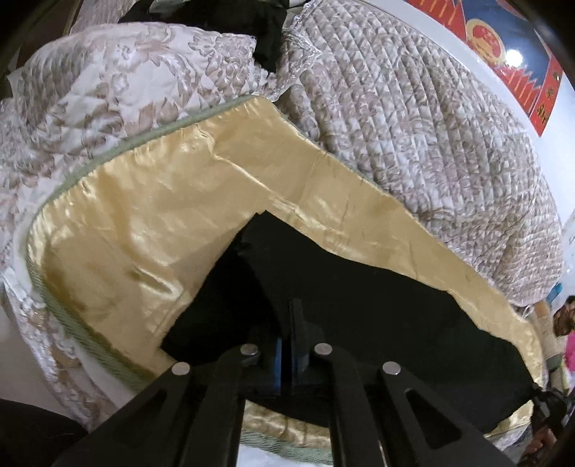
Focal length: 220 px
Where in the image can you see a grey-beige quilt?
[412, 126]
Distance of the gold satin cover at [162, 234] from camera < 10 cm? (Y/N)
N.
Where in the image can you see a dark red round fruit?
I don't see the dark red round fruit anywhere in the frame.
